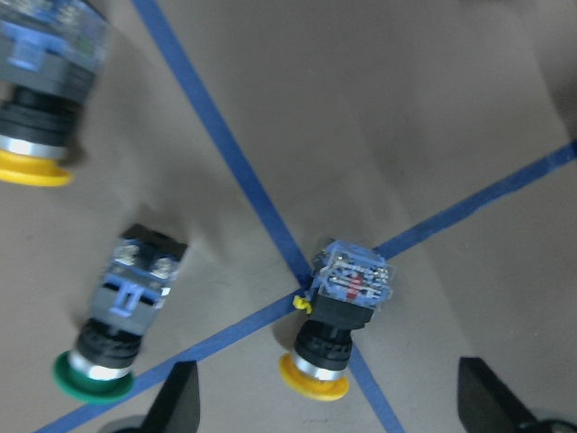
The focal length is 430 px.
1. At what distance from the camera does pixel (328, 231) appear? Measure in cm.
~22.2 cm.
2. At what distance from the camera does pixel (299, 71) appear? Measure in cm.
~20.0 cm.
3. At what distance from the camera does pixel (128, 324) appear? Measure in cm.
~18.6 cm.
4. At what distance from the camera does pixel (48, 397) appear? Measure in cm.
~23.0 cm.
5. At what distance from the camera does pixel (504, 70) appear? Measure in cm.
~20.8 cm.
6. At what distance from the camera does pixel (301, 196) appear? Measure in cm.
~21.5 cm.
